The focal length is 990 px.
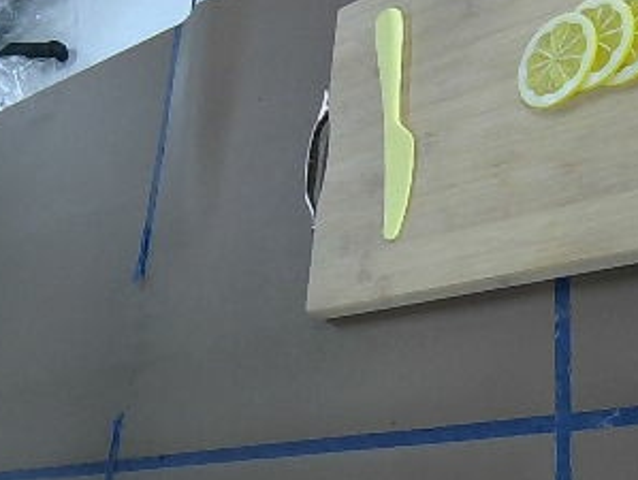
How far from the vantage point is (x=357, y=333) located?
25.33 inches

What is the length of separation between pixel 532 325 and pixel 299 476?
0.190m

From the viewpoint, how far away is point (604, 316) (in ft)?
1.698

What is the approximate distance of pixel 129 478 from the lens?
76.0cm

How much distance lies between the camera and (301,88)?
770 millimetres

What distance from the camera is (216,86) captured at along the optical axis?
853 mm

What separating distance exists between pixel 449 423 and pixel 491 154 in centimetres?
16.3

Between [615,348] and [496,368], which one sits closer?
[615,348]

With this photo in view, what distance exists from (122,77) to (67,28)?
15.43 inches

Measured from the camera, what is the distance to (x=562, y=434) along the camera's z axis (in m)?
0.511

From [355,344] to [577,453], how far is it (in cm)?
18.4

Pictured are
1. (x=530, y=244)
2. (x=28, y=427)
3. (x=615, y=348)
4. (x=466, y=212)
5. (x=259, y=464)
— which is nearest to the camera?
(x=615, y=348)

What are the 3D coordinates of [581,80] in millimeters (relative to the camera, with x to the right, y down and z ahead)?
(148, -91, 550)

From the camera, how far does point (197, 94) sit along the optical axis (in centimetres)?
86.9

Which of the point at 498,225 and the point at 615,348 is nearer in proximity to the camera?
the point at 615,348

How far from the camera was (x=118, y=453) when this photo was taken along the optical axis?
0.779 metres

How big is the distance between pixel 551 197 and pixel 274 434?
253mm

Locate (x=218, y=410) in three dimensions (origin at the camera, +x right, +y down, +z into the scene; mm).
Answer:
(-71, 122, 713)

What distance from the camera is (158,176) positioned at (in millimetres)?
869

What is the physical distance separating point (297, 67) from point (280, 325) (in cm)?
21.2

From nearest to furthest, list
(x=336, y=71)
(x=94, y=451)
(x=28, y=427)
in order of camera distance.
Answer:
(x=336, y=71) → (x=94, y=451) → (x=28, y=427)

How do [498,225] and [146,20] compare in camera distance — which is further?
[146,20]

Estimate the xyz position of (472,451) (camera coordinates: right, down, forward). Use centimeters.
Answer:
(8.7, 12.0, 54.9)
